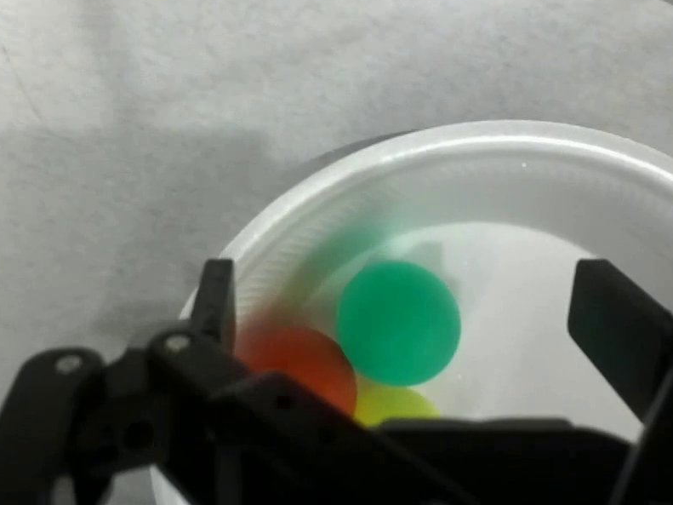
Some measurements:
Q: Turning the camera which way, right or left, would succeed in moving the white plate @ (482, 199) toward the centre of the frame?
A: right
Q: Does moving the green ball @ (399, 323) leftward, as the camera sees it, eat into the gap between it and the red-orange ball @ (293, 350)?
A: yes
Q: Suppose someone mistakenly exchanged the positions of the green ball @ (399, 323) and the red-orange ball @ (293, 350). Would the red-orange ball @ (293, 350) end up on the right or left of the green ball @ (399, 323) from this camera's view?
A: right
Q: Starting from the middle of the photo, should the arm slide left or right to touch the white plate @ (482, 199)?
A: right
